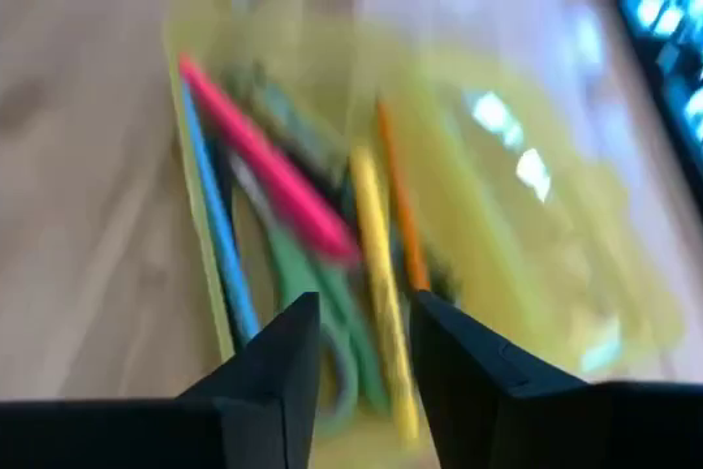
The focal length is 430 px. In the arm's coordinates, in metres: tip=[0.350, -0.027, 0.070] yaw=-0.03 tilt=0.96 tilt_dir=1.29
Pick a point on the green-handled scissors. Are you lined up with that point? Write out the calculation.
Green-handled scissors: at (307, 274)
Going straight down, the gripper lands at: (278, 385)
Offset right in the image ≈ 0.008 m
Offset up in the image ≈ 0.046 m
Image right, in the arm's axes = (cos(yaw), sin(yaw)) = (cos(-0.03), sin(-0.03)) = (1.000, -0.030)
Image up, in the arm's axes = (-sin(yaw), cos(yaw)) = (0.030, 1.000)
Move = offset right · image right + offset up · image up = 0.008 · (1.000, -0.030) + 0.046 · (0.030, 1.000) = (0.009, 0.046) m
Goal = tip + move = (0.350, -0.027) + (0.009, 0.046) = (0.359, 0.019) m
Distance to move = √(0.009² + 0.046²) = 0.047 m
Lined up (within 0.02 m)? 0.047 ≥ 0.02, so no
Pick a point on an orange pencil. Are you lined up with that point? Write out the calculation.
Orange pencil: at (414, 259)
Going straight down, the gripper lands at: (278, 385)
Offset right in the image ≈ 0.058 m
Offset up in the image ≈ 0.059 m
Image right, in the arm's axes = (cos(yaw), sin(yaw)) = (cos(-0.03), sin(-0.03)) = (1.000, -0.030)
Image up, in the arm's axes = (-sin(yaw), cos(yaw)) = (0.030, 1.000)
Move = offset right · image right + offset up · image up = 0.058 · (1.000, -0.030) + 0.059 · (0.030, 1.000) = (0.060, 0.057) m
Goal = tip + move = (0.350, -0.027) + (0.060, 0.057) = (0.410, 0.030) m
Distance to move = √(0.060² + 0.057²) = 0.083 m
Lined up (within 0.02 m)? 0.083 ≥ 0.02, so no
